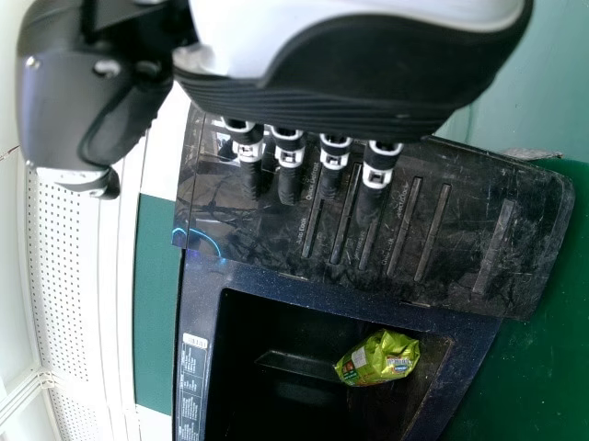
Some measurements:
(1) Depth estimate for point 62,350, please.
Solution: 649 millimeters
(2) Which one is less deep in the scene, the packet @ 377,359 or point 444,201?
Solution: point 444,201
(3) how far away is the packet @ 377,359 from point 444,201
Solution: 172 millimeters
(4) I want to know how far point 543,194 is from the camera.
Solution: 174 millimeters
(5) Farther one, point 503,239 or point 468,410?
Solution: point 468,410
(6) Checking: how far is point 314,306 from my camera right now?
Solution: 221 millimeters
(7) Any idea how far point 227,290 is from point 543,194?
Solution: 212 millimeters
